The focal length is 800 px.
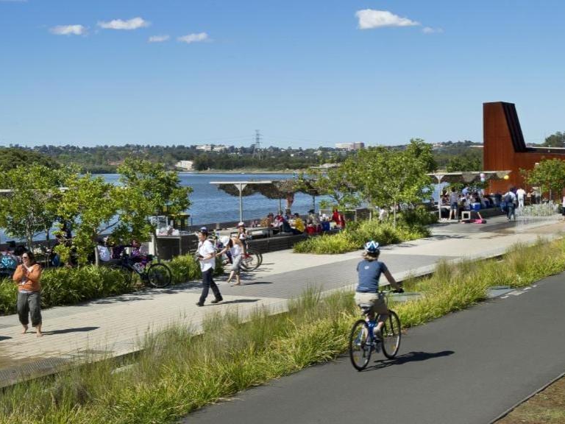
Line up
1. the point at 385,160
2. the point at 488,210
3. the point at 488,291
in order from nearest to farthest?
the point at 488,291
the point at 385,160
the point at 488,210

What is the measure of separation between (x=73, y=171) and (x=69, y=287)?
374 inches

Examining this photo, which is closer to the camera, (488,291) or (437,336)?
(437,336)

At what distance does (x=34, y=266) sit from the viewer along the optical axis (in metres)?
13.1

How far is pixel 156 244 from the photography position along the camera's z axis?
2311 cm

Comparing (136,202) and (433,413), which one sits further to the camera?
(136,202)

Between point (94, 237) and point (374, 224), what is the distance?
13046mm

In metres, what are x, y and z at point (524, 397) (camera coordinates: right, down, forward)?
(2.59, 1.99, 8.44)

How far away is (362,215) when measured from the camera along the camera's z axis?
3644 cm

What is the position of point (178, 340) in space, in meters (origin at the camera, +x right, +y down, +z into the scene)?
(-1.35, 1.67, 10.42)

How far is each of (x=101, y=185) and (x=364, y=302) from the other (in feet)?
32.7

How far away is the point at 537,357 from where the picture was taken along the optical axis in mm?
10362

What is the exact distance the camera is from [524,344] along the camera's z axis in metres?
11.2

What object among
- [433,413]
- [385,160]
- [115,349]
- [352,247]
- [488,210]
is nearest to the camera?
[433,413]

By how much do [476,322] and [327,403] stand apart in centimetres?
535

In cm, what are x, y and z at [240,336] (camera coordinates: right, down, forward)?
(-56, 166, 1063)

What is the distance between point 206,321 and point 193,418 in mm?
3393

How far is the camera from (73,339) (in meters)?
12.5

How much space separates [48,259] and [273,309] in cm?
836

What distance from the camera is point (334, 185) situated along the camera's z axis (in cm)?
3193

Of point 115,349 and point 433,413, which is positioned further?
point 115,349

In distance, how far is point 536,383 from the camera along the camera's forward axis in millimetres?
9051

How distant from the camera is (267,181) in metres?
34.7
